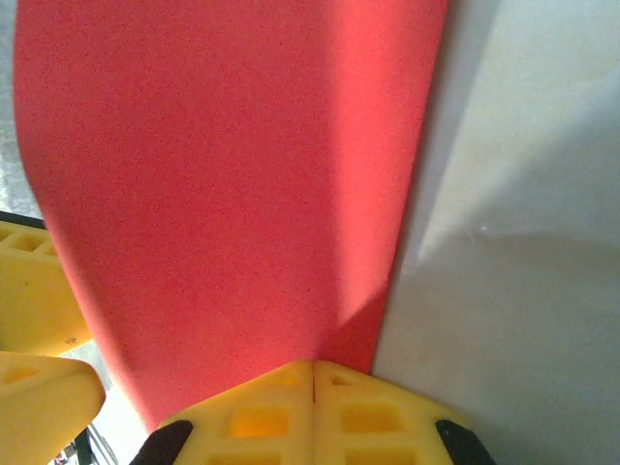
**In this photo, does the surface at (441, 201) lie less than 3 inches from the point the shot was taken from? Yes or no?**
Yes

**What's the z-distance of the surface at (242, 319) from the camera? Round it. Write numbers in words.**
Four inches

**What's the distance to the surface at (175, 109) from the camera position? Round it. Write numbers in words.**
Three inches

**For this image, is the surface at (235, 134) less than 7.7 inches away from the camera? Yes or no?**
Yes

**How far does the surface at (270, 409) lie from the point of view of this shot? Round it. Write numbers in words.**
Three inches

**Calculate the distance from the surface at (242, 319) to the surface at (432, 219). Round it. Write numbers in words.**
Two inches

